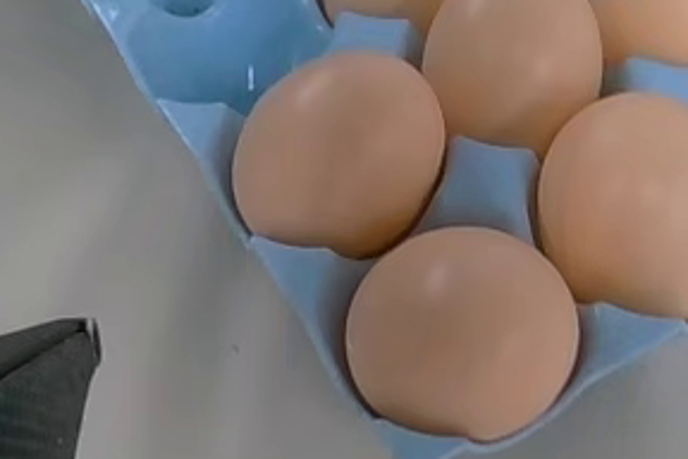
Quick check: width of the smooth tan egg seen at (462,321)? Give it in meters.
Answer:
about 0.027 m
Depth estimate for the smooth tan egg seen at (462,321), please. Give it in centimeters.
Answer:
about 10.9 cm
